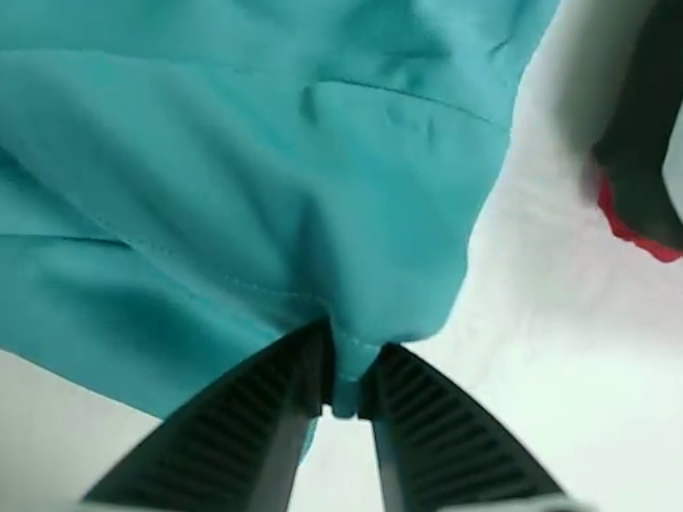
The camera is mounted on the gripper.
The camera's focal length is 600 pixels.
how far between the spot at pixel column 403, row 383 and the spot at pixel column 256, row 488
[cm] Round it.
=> 4cm
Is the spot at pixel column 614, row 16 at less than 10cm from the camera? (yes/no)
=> no
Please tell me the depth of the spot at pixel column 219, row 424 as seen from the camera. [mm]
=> 100mm
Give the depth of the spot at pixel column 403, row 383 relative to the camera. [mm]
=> 115mm
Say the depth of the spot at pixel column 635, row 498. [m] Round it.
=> 0.23m
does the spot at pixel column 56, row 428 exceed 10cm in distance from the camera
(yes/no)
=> yes
